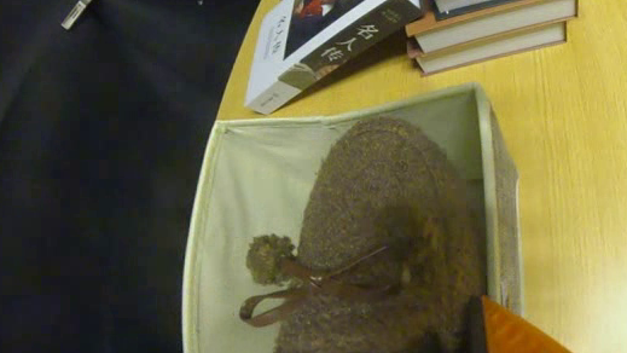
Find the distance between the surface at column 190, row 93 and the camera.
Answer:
0.965 m
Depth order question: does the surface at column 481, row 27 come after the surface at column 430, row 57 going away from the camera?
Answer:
no
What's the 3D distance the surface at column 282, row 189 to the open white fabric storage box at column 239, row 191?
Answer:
0.042 m
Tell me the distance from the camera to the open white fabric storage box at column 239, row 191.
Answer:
0.319 m
